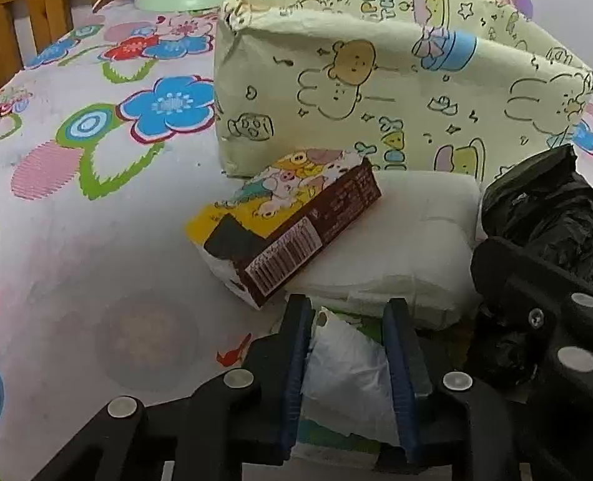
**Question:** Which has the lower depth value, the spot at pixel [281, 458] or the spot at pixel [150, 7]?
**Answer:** the spot at pixel [281, 458]

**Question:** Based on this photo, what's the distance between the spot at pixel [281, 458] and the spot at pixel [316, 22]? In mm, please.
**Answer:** 149 millimeters

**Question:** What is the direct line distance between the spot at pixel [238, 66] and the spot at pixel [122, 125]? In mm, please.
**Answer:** 137 millimeters

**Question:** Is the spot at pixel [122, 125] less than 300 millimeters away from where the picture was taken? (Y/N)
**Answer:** Y

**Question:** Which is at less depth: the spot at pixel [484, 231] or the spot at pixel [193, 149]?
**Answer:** the spot at pixel [484, 231]

